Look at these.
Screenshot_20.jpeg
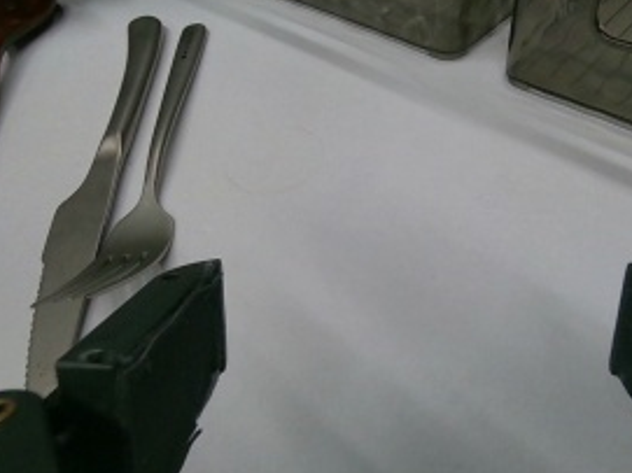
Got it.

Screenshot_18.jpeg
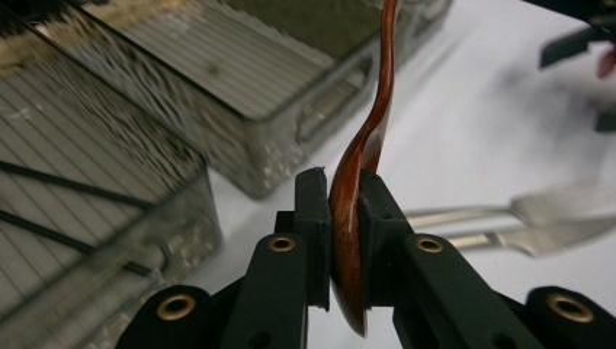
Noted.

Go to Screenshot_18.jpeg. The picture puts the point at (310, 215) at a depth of 80 millimetres.
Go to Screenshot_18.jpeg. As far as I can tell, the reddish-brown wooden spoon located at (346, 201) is 90 millimetres from the camera.
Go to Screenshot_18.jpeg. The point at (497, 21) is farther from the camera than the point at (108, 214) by 194 millimetres.
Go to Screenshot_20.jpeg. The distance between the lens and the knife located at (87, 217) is 190 millimetres.
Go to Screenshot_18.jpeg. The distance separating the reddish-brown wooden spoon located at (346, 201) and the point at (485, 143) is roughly 228 millimetres.
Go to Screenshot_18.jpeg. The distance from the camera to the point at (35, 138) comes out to 228 millimetres.
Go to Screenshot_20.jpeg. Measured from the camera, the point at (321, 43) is 251 millimetres away.
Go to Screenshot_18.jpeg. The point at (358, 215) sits 88 millimetres from the camera.
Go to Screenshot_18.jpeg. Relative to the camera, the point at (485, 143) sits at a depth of 266 millimetres.
